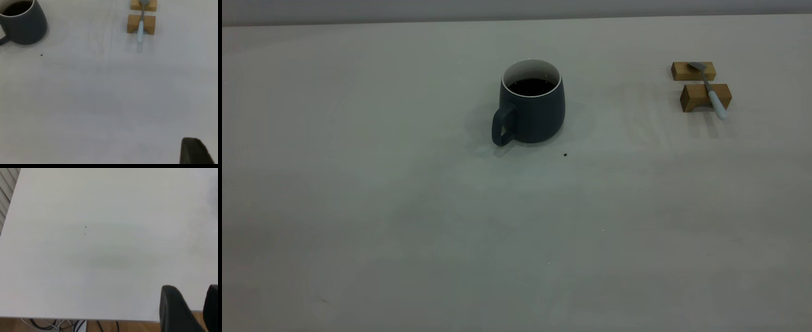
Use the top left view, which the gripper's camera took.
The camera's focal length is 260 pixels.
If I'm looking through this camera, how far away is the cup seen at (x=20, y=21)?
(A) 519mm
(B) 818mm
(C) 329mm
A
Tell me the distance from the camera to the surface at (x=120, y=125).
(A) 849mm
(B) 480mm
B
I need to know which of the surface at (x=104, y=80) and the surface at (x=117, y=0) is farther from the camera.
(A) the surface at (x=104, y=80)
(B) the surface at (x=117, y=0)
B
